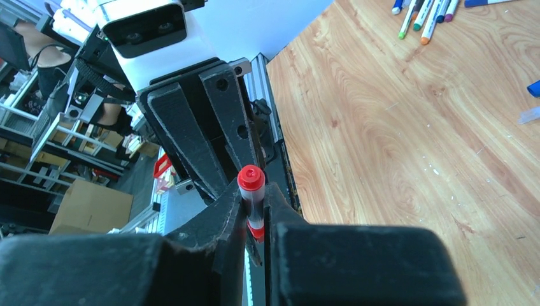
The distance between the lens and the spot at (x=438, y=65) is 40.7cm.
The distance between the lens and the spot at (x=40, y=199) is 421.3cm.
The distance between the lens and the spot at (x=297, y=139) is 56.1cm.
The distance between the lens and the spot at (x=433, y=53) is 42.0cm.
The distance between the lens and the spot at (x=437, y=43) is 42.3cm.
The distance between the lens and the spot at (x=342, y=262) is 3.2cm.
